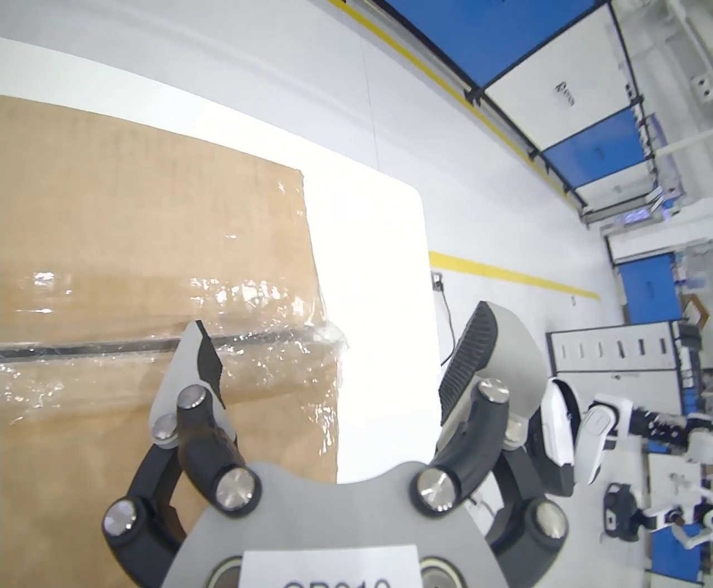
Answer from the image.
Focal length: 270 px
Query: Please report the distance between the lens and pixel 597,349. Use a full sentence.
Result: The range from the camera to pixel 597,349 is 2.2 m.
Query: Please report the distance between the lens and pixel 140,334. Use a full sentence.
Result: The range from the camera to pixel 140,334 is 0.1 m.
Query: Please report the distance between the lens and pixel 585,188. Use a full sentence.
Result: The range from the camera to pixel 585,188 is 3.8 m.
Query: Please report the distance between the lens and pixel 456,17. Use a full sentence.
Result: The range from the camera to pixel 456,17 is 1.7 m.
